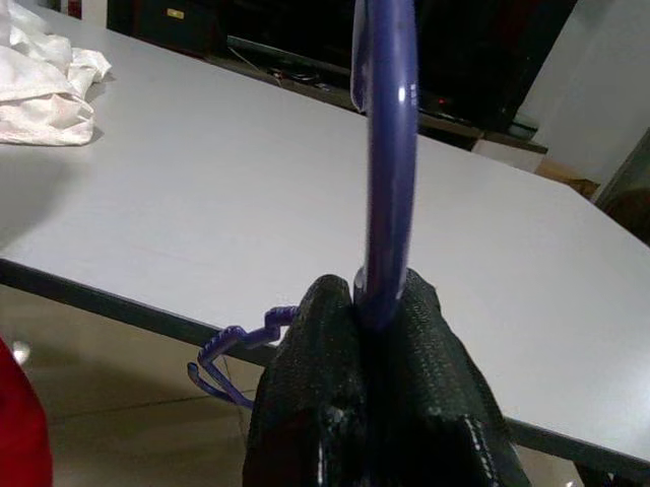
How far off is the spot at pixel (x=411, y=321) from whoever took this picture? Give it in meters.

Roughly 0.066m

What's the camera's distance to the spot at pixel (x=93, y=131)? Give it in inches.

Roughly 13.6in

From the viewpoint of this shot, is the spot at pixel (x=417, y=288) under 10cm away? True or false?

True

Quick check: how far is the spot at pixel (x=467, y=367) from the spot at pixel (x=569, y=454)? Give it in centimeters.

Roughly 20.4cm

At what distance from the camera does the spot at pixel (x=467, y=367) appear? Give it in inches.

Roughly 2.4in

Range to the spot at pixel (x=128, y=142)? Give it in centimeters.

Roughly 34.8cm

